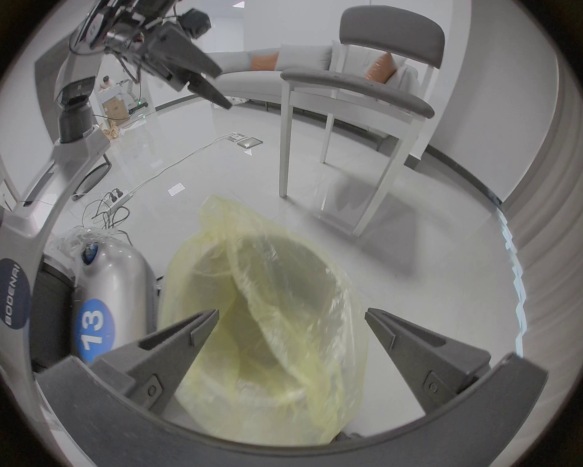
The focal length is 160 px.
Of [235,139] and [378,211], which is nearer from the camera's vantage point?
[378,211]

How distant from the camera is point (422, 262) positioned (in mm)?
503

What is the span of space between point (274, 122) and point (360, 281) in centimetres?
142.1

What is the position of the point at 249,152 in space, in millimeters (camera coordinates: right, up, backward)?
(-253, 482, -876)

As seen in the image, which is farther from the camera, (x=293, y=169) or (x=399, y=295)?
(x=293, y=169)

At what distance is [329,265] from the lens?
0.719ft

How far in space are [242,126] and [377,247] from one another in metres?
1.345

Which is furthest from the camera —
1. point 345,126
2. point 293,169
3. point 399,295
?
point 345,126

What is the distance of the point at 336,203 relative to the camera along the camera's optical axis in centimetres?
65.0

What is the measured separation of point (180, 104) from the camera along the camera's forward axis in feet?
6.835

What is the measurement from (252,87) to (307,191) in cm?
154.7

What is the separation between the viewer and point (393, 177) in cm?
35.6

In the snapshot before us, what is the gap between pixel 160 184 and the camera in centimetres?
67.8

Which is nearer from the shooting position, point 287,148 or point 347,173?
point 287,148

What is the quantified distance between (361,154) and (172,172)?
1196 mm

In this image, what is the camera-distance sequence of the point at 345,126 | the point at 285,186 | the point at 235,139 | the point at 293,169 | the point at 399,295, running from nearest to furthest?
the point at 399,295 → the point at 285,186 → the point at 293,169 → the point at 235,139 → the point at 345,126

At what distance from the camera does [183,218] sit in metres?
0.556

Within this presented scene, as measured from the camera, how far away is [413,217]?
2.112 feet

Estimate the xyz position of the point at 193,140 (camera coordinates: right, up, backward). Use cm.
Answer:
(-75.7, 71.8, -100.0)

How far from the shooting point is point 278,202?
24.95 inches

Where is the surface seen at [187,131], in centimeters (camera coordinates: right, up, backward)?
(-94.0, 91.9, -112.7)

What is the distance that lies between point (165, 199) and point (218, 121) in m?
1.141

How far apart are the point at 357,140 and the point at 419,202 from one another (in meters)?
0.722
